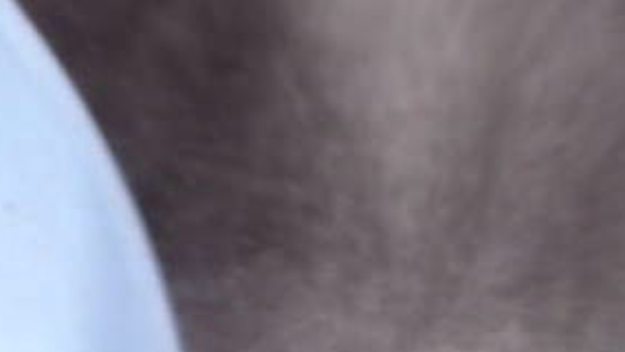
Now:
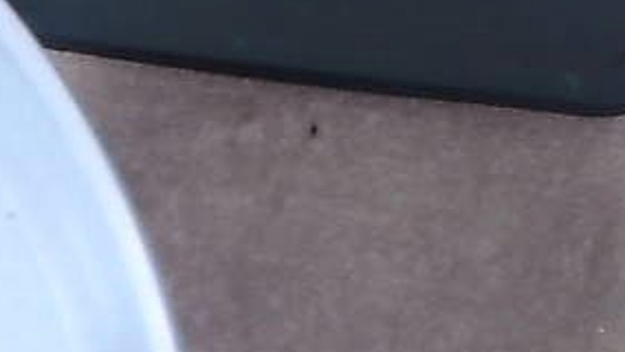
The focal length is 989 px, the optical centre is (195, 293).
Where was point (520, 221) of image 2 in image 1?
[575, 210]
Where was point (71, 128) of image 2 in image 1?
moved
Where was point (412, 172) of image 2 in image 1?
[356, 92]
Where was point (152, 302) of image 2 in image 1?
moved
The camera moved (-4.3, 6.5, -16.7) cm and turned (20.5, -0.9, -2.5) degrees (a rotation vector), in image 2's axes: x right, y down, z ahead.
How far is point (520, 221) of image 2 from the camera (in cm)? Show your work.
In image 1: (575, 210)
Lens distortion: small
Corrected for the turn = (575, 210) rotated by (-20.5, 0.9, 2.5) degrees = (603, 590)
Disparity in y = 590 - 221 = 369 px
Pixels from centre = 590 - 293 = 297 px
Depth = (focal length · move down - pixels from centre · move ahead) / disparity = (989 · 6.5 - 297 · (-16.7)) / 369 = (6428.5 - (-4959.9)) / 369 = 11388.4 / 369 = 30.9 cm
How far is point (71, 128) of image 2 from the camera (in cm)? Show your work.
In image 1: it moved, so can't triangulate
Depth by eye ≈ 12.4 cm
